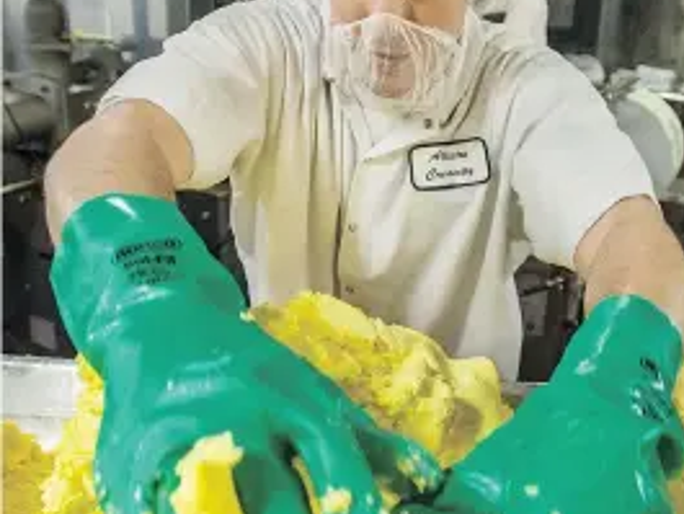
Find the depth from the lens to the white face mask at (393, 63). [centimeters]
128.3 centimeters

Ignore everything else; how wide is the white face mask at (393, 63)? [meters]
0.123 meters

